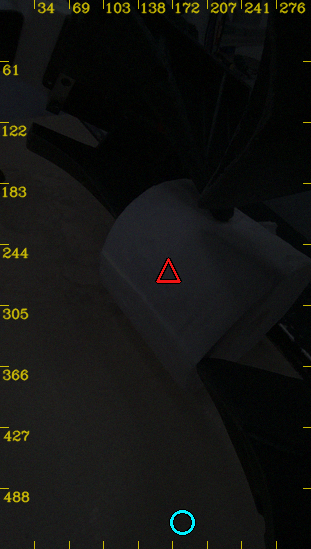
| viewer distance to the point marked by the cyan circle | 0.16m. |
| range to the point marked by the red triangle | 0.16m. |
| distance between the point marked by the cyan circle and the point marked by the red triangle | 0.14m. |
